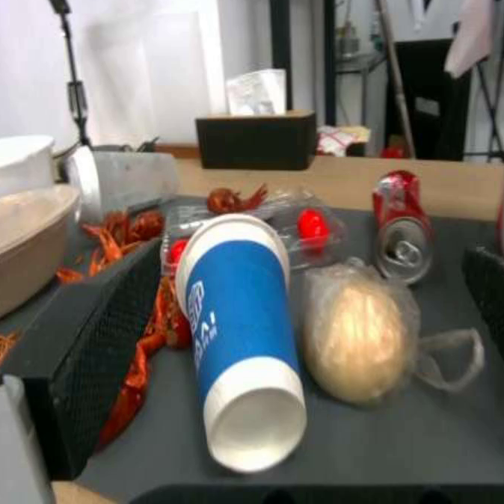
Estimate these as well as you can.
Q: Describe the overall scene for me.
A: A dark grey work surface is cluttered with what looks like used food packaging and leftovers, including paper and plastic containers, a crushed can, a knotted plastic bag and reddish crayfish-like pieces. Behind it is a wooden surface with a dark tissue box, with a white wall and some equipment further back. Black gripper parts show at the left and right edges.
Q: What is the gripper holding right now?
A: Nothing.
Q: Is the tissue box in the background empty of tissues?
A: No, a tissue is sticking out of the top.
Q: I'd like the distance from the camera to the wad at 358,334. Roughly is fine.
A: Roughly 0.24m from the viewpoint.
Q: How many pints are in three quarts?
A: Six pints.
